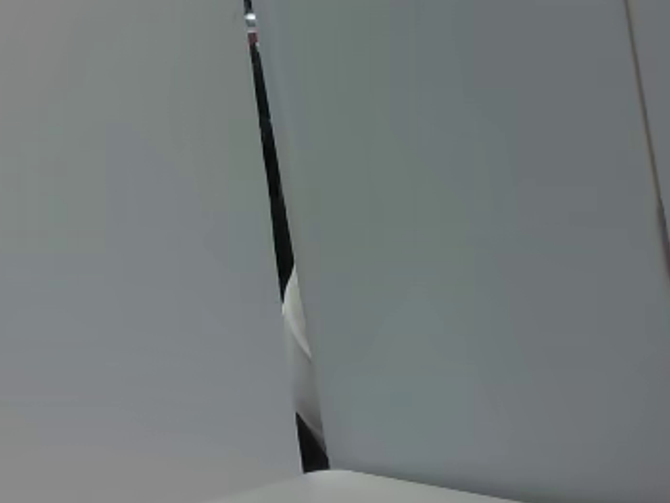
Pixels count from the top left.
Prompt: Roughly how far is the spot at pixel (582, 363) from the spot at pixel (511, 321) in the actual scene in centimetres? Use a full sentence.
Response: The distance from the spot at pixel (582, 363) to the spot at pixel (511, 321) is 6.7 cm.

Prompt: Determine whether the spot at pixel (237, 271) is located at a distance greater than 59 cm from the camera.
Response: yes

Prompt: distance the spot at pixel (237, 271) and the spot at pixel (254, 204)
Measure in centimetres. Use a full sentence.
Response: Measured in 3D, the distance from the spot at pixel (237, 271) to the spot at pixel (254, 204) is 6.3 cm.

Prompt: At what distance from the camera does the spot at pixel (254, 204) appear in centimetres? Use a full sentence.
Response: The z-distance from the camera to the spot at pixel (254, 204) is 103.6 cm.

